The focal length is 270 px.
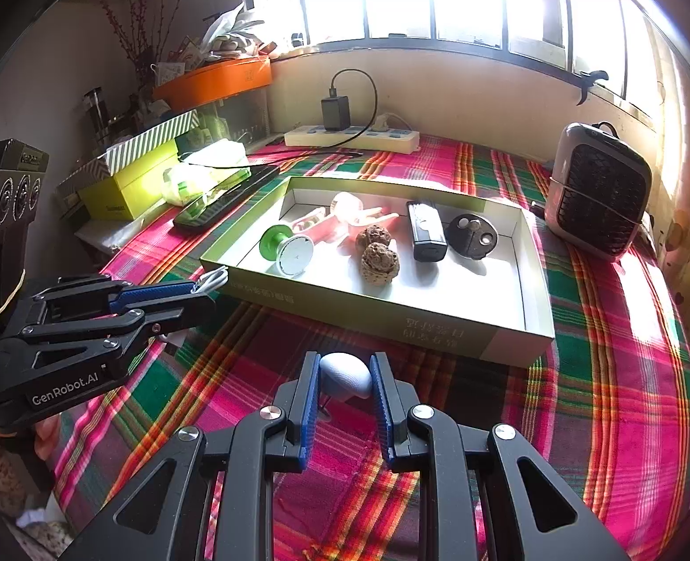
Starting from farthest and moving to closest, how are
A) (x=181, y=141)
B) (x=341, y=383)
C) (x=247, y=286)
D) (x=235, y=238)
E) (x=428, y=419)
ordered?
1. (x=181, y=141)
2. (x=235, y=238)
3. (x=247, y=286)
4. (x=341, y=383)
5. (x=428, y=419)

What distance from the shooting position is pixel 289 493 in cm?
10.5

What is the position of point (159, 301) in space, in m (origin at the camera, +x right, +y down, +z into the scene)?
(-0.096, 0.010, 0.117)

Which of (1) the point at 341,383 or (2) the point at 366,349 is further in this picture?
(2) the point at 366,349

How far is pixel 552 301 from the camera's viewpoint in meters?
0.176

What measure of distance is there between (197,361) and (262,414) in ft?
0.393

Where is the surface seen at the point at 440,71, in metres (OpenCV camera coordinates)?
(0.186, -0.410, 0.391)

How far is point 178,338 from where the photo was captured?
0.450 feet

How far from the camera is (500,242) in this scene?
0.226 meters

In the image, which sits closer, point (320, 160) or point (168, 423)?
point (168, 423)

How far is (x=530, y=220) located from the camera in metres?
0.256

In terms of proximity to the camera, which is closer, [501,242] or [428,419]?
[428,419]

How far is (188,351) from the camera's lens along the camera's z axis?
173 mm

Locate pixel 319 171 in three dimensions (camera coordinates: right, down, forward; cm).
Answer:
(-3.7, -15.9, 37.2)

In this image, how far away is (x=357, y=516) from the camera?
95 mm

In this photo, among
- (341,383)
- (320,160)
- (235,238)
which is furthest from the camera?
(320,160)

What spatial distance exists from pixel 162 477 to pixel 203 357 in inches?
5.22

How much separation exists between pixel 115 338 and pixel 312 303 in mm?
114

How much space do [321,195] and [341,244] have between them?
0.077m

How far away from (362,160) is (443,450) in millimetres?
396

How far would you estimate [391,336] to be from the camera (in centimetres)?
16.3

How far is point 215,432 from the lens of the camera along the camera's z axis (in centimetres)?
6.9

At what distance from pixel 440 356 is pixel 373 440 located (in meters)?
0.065
